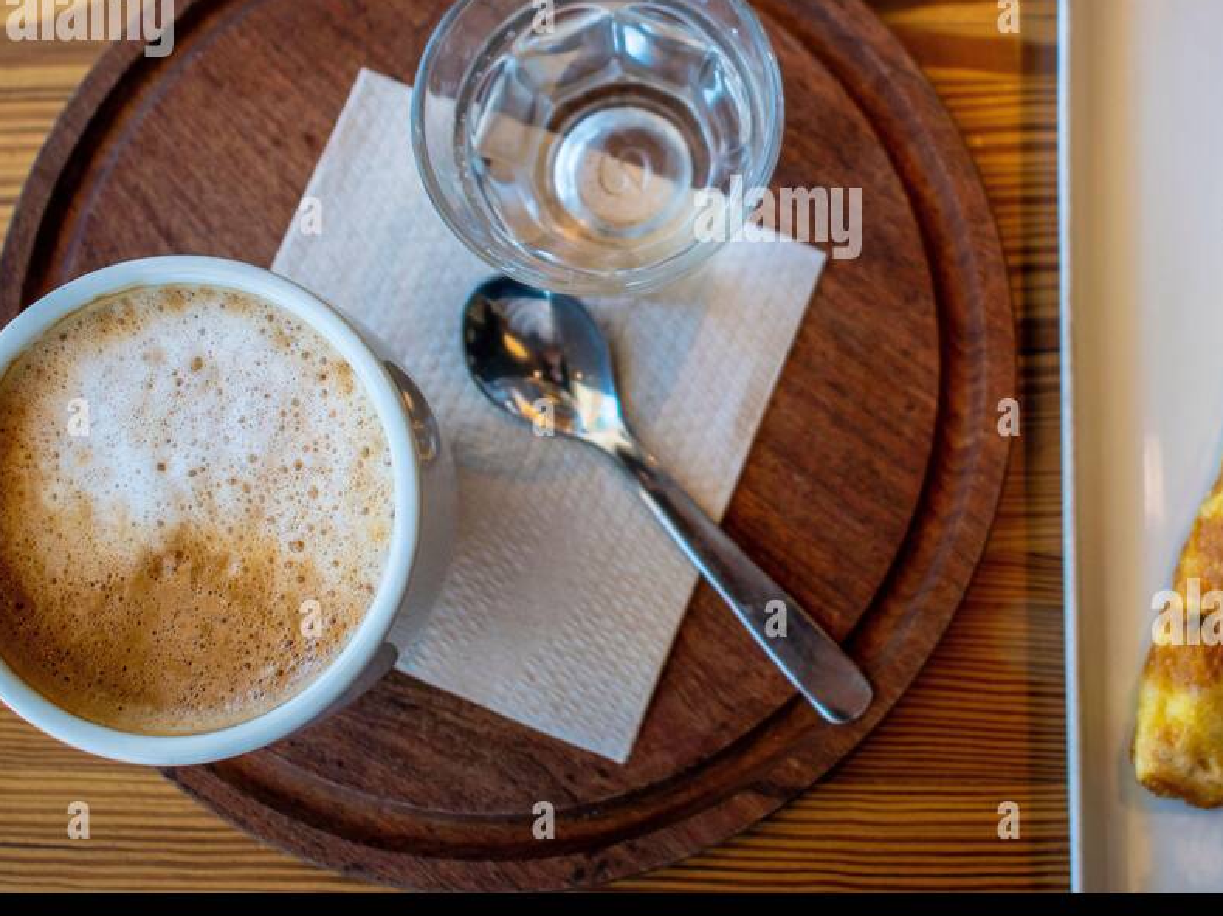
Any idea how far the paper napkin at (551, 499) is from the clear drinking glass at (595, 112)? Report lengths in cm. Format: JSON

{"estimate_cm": 9.1}

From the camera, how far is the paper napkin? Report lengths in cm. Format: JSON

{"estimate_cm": 39.7}

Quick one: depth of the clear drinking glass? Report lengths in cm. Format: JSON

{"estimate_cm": 42.1}

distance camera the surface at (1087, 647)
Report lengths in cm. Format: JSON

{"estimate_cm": 41.1}

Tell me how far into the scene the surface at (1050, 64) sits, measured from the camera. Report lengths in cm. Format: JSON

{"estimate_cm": 43.4}

